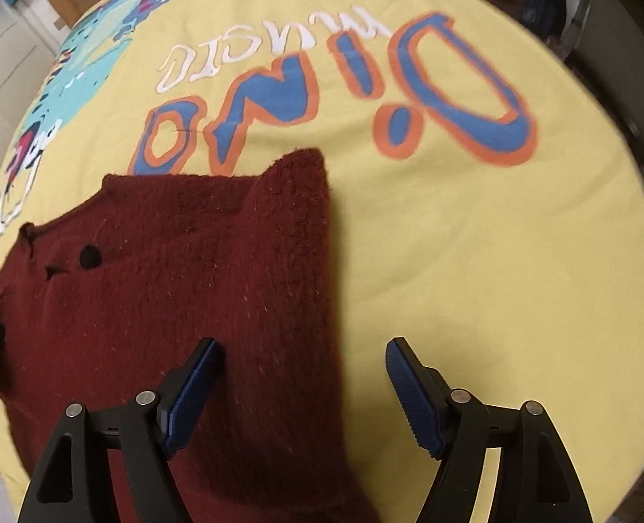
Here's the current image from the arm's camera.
- Which is the more distant of the sweater at (205,284) and the surface at (186,410)?
- the sweater at (205,284)
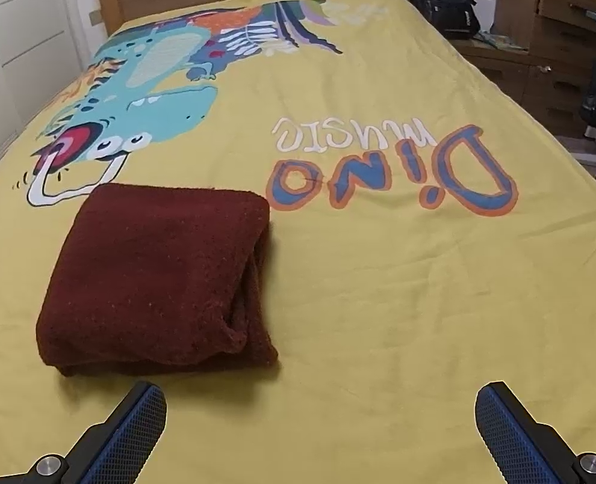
- Which is the more distant of the surface at (569,371) and the black backpack at (443,0)?
- the black backpack at (443,0)
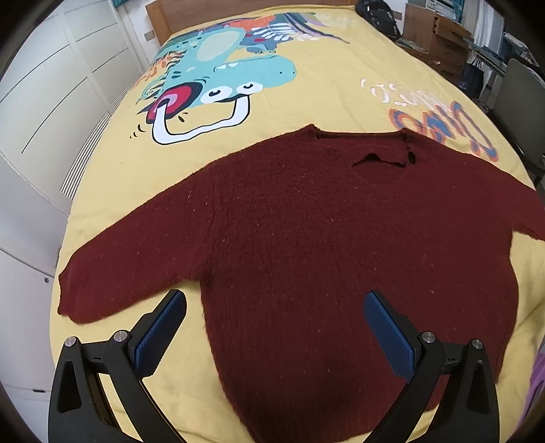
- Which is the more distant of the sweater at (324,239) and the bedspread at (324,85)?
- the bedspread
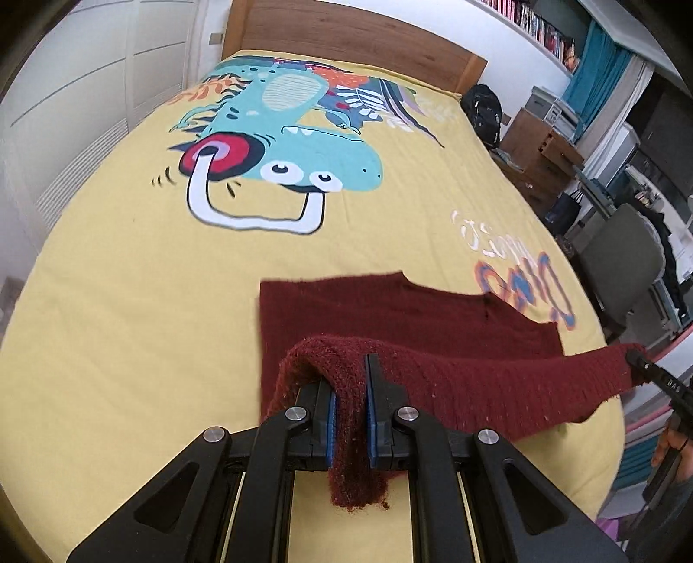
- Which is the more distant of the surface at (307,153) and the yellow bedspread at (130,325)?
- the surface at (307,153)
